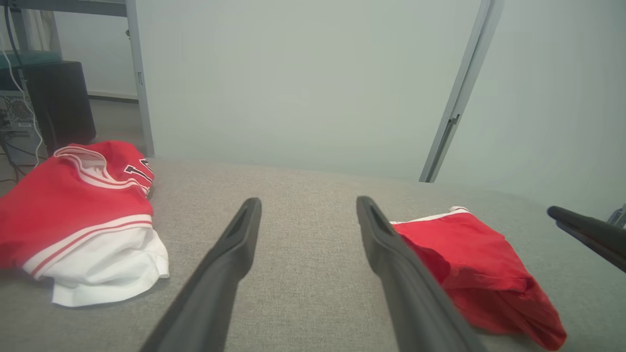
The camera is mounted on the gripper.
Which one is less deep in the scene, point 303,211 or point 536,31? Point 303,211
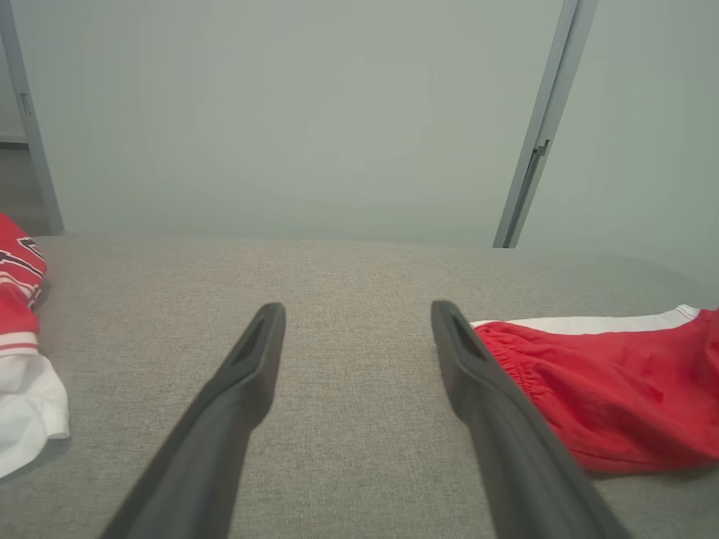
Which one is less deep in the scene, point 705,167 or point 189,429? Point 189,429
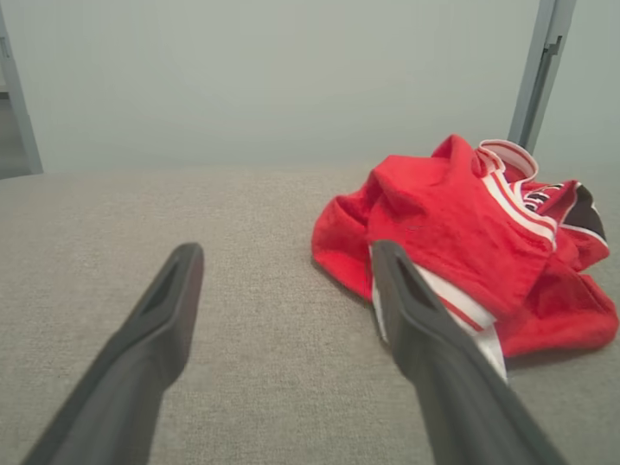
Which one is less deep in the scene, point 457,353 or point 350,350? Point 457,353
